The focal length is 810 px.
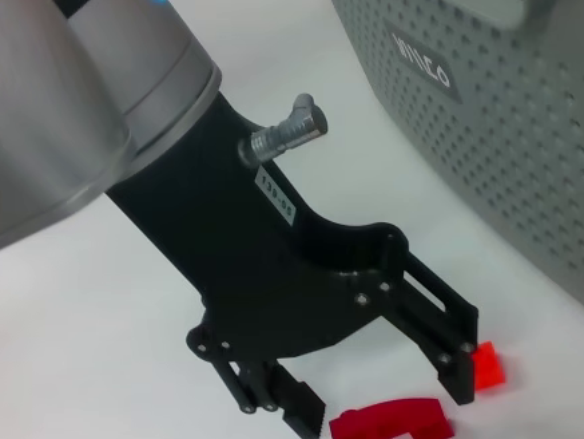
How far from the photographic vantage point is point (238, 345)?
275mm

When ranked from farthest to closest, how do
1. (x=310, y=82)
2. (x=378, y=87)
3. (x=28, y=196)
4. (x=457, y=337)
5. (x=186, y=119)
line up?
(x=310, y=82)
(x=378, y=87)
(x=457, y=337)
(x=186, y=119)
(x=28, y=196)

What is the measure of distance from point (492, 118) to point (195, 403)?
0.199m

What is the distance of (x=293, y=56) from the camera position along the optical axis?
0.564 metres

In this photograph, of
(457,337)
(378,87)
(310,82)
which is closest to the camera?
(457,337)

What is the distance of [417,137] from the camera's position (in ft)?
1.325

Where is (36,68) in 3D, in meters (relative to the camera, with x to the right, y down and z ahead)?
(-0.051, -0.030, 0.167)

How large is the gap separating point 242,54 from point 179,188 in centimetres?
38.8

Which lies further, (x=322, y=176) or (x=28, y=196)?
(x=322, y=176)

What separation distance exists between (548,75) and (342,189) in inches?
8.84

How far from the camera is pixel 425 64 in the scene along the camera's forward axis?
0.315m

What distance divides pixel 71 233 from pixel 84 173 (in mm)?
372

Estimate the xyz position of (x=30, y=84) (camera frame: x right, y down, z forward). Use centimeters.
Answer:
(-5.2, -2.7, 16.6)

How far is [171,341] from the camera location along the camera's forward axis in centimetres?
42.5

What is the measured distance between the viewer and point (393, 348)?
1.178ft

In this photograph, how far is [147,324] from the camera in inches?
17.40

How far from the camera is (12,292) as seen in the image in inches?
20.39

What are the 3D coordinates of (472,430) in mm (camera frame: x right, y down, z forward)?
(71, 83, 317)

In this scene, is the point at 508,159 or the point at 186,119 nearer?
the point at 186,119

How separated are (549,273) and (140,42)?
213 mm

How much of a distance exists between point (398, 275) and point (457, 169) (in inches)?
4.51

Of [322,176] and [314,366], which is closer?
[314,366]

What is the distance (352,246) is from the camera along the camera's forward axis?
25.9 centimetres
